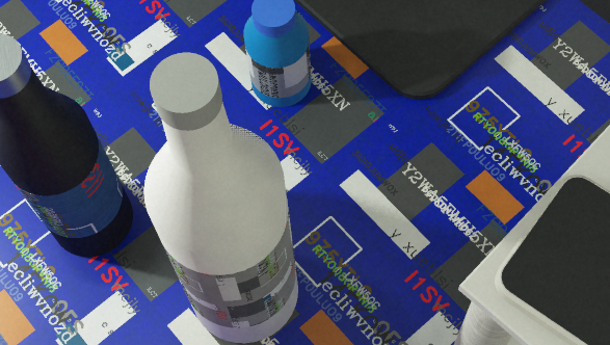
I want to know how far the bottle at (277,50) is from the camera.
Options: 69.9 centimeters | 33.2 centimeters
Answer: 69.9 centimeters
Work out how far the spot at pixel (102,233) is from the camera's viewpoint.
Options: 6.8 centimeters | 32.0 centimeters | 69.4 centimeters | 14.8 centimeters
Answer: 69.4 centimeters
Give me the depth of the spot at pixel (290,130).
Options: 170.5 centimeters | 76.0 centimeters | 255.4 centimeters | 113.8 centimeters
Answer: 76.0 centimeters
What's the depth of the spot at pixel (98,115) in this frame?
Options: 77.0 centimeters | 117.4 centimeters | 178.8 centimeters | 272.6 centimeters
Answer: 77.0 centimeters
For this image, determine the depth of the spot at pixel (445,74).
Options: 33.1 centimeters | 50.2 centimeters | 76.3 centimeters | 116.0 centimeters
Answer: 76.3 centimeters
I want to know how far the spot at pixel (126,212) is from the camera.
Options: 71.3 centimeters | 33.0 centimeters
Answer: 71.3 centimeters
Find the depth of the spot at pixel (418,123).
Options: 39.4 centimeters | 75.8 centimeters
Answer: 75.8 centimeters
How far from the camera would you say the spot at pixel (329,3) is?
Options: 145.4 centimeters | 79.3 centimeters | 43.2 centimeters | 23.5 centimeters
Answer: 79.3 centimeters
